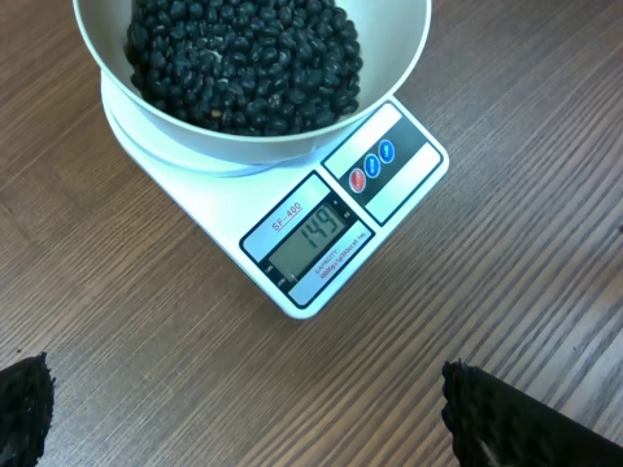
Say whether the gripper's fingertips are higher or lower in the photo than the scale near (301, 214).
In the photo, the gripper's fingertips appear lower than the scale near (301, 214).

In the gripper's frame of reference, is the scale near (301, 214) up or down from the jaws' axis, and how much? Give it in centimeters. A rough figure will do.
In the gripper frame, the vertical correction needed to align with the scale near (301, 214) is 3 centimeters down.

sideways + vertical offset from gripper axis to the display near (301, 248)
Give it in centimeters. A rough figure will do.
Shift 3 centimeters to the right and 5 centimeters down.

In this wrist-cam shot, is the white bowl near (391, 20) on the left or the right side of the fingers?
My answer: right.

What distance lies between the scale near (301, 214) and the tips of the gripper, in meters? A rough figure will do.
Estimated at 0.17 meters.

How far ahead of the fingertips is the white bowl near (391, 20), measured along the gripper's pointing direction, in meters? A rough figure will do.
Roughly 0.18 meters.

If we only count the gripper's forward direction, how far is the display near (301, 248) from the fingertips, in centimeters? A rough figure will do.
About 15 centimeters, forward only.

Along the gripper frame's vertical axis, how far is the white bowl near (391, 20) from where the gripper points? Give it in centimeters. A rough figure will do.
It's 8 centimeters up.

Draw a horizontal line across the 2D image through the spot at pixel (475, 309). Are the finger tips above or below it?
The finger tips appear below the spot at pixel (475, 309) in the 2D image.

